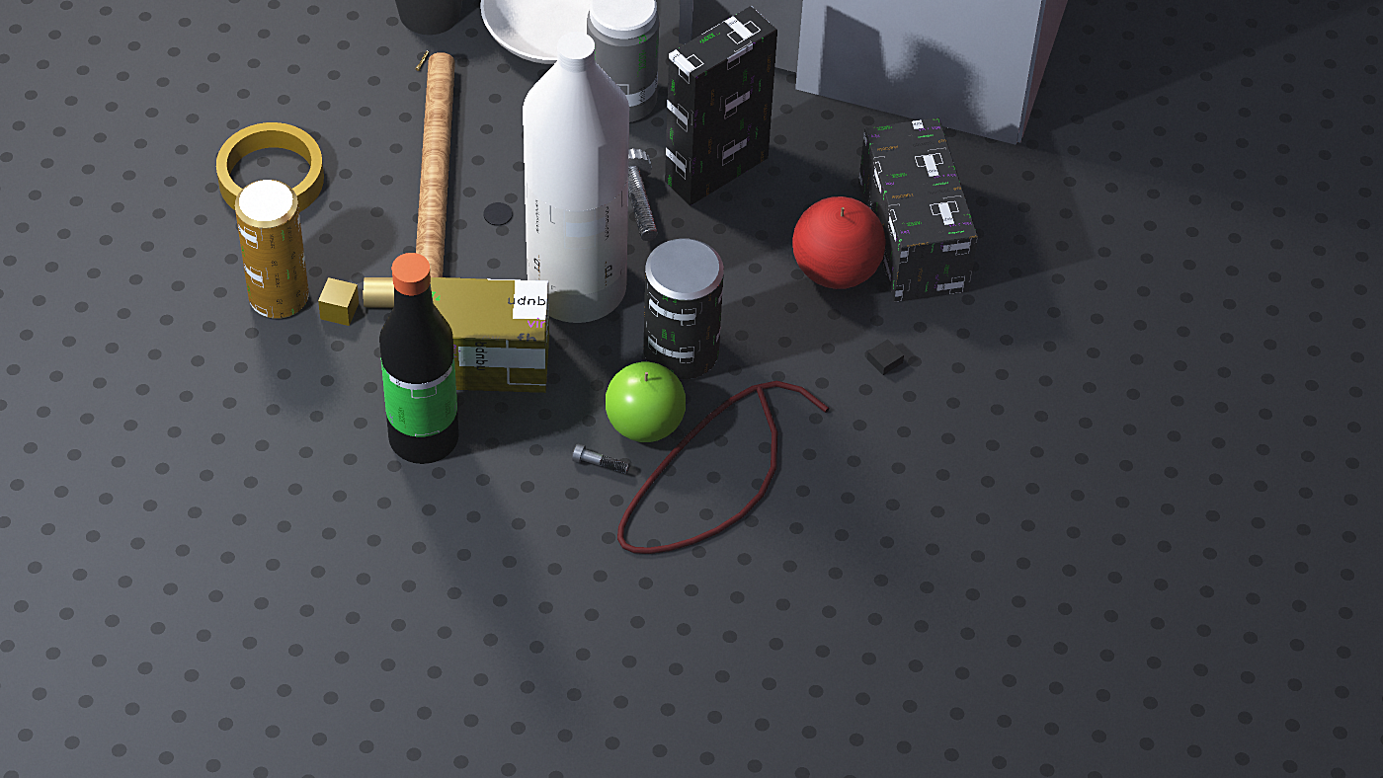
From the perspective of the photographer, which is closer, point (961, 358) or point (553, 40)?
point (961, 358)

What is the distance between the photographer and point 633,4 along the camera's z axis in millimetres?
2704

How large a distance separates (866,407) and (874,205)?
20.1 cm

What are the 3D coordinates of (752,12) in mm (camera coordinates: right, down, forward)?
(53, -329, 2642)

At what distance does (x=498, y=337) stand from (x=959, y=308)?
42.1 cm

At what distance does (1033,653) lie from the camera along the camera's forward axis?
2470 mm

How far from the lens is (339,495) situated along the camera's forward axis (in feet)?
8.339

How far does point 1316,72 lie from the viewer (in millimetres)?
2853

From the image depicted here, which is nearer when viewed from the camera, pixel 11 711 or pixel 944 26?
pixel 11 711

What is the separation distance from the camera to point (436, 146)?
8.978 ft

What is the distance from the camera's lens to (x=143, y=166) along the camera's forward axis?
2.746m

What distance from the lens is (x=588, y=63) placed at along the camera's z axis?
243.1 cm

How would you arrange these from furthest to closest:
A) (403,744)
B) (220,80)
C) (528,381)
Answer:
(220,80) → (528,381) → (403,744)

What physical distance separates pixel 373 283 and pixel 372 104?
233mm

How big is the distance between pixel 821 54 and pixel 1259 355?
19.11 inches

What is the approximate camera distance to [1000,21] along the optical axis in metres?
2.670

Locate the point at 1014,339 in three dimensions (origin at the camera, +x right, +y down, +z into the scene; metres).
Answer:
(0.284, -0.044, 2.658)
